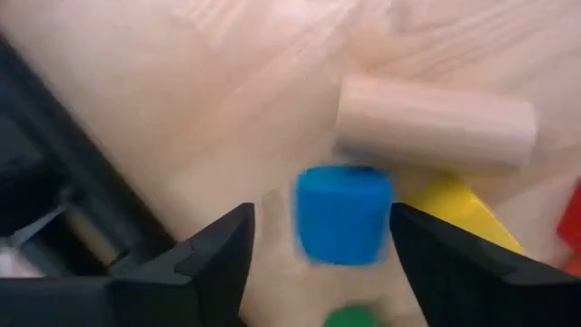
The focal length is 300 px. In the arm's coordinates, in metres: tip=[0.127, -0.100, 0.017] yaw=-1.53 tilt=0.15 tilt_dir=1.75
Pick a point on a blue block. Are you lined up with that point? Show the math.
Blue block: at (343, 215)
Where the gripper would land: (320, 217)
Offset right in the picture ~ 0.008 m
Offset up in the picture ~ 0.004 m
Picture right, in the arm's axes = (cos(yaw), sin(yaw)) = (cos(-1.53), sin(-1.53)) = (0.041, -0.999)
Picture up, in the arm's axes = (-sin(yaw), cos(yaw)) = (0.999, 0.041)
Move = offset right * picture right + offset up * picture up = 0.008 * (0.041, -0.999) + 0.004 * (0.999, 0.041) = (0.004, -0.008) m
Target = tip + move = (0.127, -0.100) + (0.004, -0.008) = (0.131, -0.108) m
Distance to move = sqrt(0.004**2 + (-0.008)**2) = 0.009 m
Lined up (within 0.02 m)? 0.009 < 0.02, so yes
